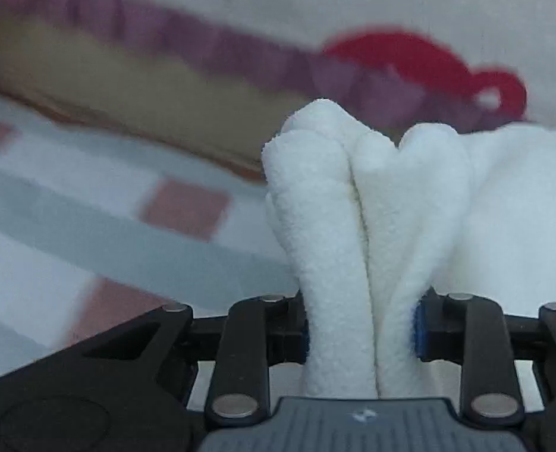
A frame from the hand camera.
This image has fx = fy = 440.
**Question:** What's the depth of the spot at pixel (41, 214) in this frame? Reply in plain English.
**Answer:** The camera sees the spot at pixel (41, 214) at a depth of 35 cm.

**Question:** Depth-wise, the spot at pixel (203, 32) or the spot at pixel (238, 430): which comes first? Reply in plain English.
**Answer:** For the spot at pixel (203, 32) versus the spot at pixel (238, 430), closer to the camera is the spot at pixel (238, 430).

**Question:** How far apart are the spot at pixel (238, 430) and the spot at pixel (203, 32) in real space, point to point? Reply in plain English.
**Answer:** Measured in 3D, the distance from the spot at pixel (238, 430) to the spot at pixel (203, 32) is 36 cm.

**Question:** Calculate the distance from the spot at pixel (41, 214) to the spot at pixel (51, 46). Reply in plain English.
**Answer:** Measured point to point, the spot at pixel (41, 214) and the spot at pixel (51, 46) are 19 cm apart.

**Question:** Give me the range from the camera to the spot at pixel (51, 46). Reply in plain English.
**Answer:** The range from the camera to the spot at pixel (51, 46) is 40 cm.

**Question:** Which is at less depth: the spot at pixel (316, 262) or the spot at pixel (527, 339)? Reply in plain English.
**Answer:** Between the spot at pixel (527, 339) and the spot at pixel (316, 262), the nearer to the camera turns out to be the spot at pixel (527, 339).

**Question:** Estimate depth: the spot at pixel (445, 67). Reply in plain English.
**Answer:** By my estimate, the spot at pixel (445, 67) is 33 cm from the camera.

